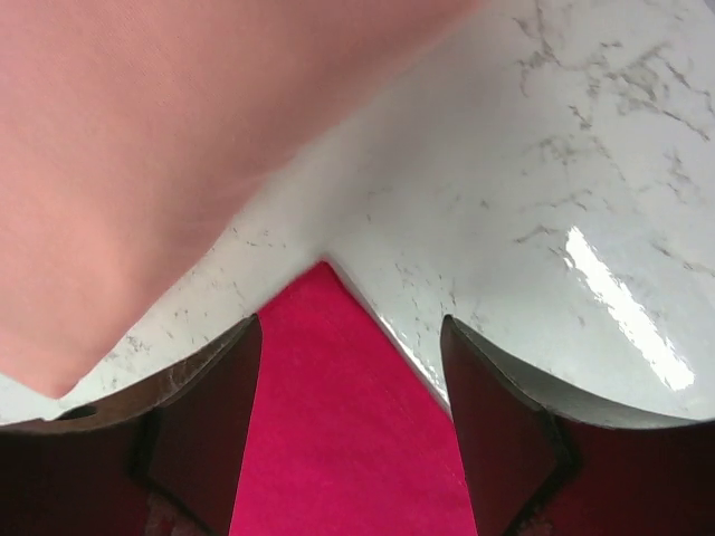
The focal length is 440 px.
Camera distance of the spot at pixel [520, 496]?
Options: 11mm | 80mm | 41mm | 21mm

80mm

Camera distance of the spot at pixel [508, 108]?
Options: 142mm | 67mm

142mm

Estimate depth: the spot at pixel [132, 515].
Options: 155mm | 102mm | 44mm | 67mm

67mm

